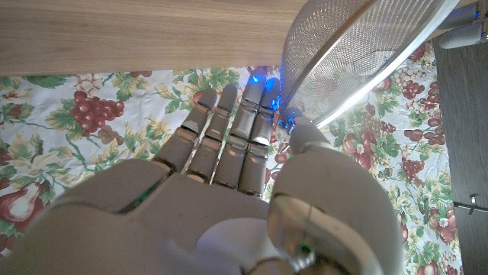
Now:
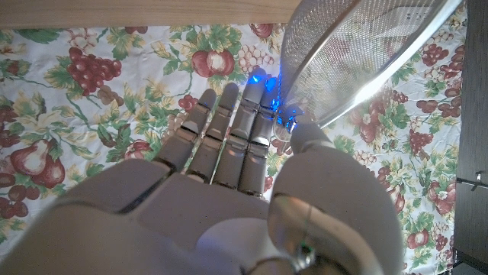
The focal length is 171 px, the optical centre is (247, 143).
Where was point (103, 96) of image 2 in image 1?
[103, 136]
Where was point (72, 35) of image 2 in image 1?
[78, 80]
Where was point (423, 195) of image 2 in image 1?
[425, 223]
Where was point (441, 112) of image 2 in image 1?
[427, 140]
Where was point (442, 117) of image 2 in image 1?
[429, 144]
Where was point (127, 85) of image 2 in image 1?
[128, 125]
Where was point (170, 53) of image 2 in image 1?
[172, 94]
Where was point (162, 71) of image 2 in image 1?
[164, 110]
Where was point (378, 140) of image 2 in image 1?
[373, 169]
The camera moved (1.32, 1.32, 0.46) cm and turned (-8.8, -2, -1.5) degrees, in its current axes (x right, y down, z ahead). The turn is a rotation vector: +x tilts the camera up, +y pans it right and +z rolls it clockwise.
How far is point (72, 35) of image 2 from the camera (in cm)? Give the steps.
Match in image 1: (78, 80)
Lens distortion: small, but non-square pixels can throw off triangulation
Depth ~ 33.0 cm
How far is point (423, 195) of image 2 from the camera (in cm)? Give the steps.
Match in image 1: (425, 223)
Lens distortion: small, but non-square pixels can throw off triangulation
Depth ~ 59.0 cm
